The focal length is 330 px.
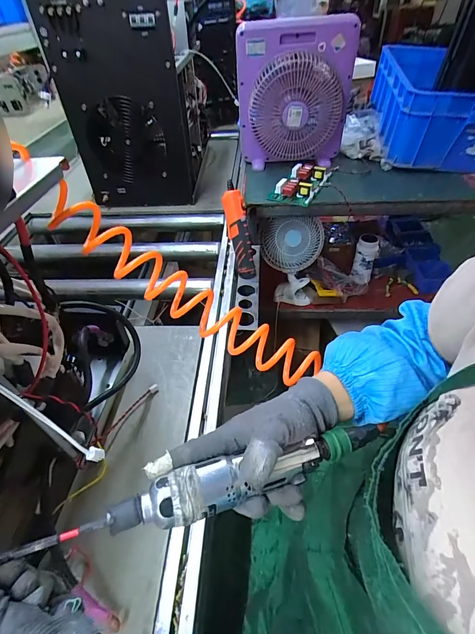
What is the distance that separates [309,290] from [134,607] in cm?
95.9

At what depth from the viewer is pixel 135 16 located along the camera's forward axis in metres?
0.639

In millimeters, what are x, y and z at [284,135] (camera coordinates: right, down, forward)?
(132, -510, 927)

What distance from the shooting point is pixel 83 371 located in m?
0.478

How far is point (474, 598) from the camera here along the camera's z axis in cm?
18.9

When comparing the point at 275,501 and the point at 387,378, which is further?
the point at 387,378

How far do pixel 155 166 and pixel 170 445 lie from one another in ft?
2.309

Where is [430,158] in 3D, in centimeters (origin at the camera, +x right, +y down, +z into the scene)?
(54.9, -44.9, 93.5)

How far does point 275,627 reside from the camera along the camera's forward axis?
41.2cm

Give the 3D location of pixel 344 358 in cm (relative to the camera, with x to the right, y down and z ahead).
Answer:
(11.5, 4.4, 35.2)

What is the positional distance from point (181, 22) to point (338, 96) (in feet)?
1.468

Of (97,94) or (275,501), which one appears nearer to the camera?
(275,501)

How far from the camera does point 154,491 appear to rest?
26.3cm

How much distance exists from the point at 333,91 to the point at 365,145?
236 millimetres

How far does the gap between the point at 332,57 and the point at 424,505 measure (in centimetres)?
100.5

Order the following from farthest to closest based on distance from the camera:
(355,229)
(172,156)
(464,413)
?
(355,229) → (172,156) → (464,413)

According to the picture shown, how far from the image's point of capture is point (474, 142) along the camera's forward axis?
2.888 ft

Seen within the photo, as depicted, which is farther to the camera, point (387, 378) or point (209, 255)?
point (209, 255)

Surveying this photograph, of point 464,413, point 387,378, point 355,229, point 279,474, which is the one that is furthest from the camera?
point 355,229

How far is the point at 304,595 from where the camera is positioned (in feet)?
1.408

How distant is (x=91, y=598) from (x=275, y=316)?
0.949 metres

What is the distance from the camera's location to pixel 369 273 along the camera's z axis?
119.6cm

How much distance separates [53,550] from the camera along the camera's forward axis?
0.367 m
